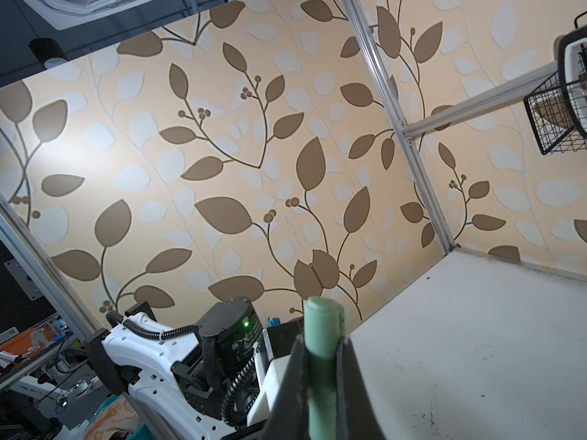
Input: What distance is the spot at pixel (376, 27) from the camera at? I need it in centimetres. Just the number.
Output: 71.1
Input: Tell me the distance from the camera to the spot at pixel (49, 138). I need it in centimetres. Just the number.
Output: 64.2
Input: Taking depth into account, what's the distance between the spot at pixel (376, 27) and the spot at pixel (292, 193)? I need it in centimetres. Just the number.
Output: 53.6
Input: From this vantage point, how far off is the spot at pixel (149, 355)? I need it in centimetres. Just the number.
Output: 37.2
